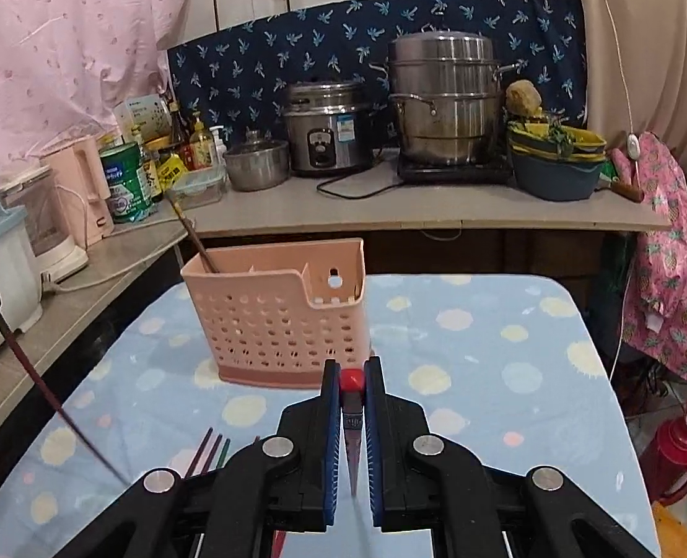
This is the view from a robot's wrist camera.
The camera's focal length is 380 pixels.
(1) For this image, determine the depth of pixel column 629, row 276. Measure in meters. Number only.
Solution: 0.769
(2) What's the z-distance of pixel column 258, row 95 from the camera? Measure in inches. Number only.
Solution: 47.9
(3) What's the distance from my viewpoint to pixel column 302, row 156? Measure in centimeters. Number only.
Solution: 101.2
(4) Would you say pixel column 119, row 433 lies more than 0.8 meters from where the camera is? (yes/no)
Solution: no
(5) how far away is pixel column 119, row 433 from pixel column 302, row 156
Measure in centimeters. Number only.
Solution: 83.8
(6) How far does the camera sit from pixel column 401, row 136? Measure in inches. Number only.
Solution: 36.3
